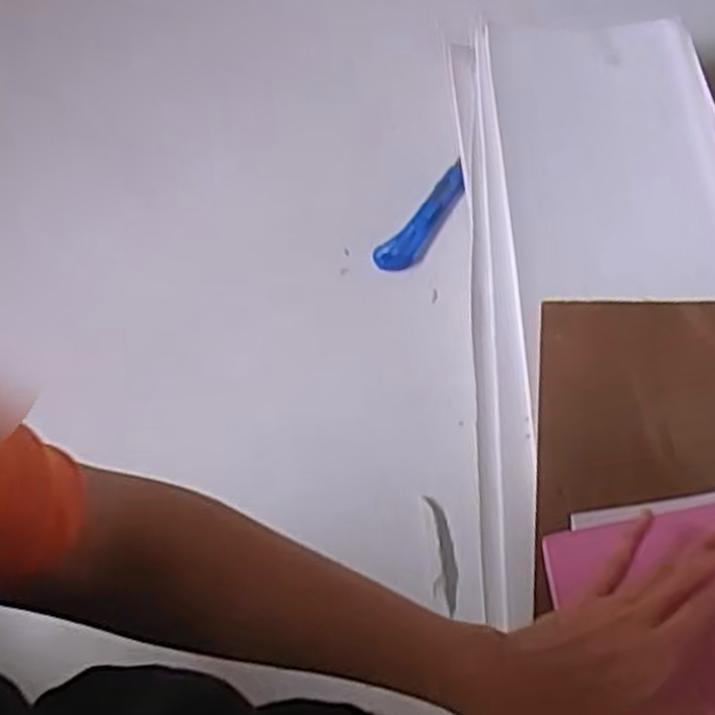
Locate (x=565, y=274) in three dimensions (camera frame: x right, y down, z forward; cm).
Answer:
(19.5, -7.8, 72.7)

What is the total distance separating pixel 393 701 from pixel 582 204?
1.460 feet

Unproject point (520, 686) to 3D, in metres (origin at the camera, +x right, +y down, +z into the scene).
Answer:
(0.087, 0.161, 0.427)

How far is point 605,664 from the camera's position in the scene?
0.420 m

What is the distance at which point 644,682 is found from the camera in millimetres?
414

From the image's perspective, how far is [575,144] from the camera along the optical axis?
75.8 cm

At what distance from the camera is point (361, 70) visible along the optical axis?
1.200 meters

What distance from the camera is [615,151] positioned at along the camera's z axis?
0.734m

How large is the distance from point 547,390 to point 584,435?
4.7 cm

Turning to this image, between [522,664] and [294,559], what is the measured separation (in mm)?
126

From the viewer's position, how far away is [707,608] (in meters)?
0.431

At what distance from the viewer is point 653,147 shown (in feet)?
2.339

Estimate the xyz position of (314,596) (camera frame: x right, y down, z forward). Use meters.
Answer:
(-0.014, 0.114, 0.436)

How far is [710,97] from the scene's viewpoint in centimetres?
67.6

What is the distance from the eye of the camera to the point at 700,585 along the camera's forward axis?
0.437 m

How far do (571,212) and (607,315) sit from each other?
0.564 feet
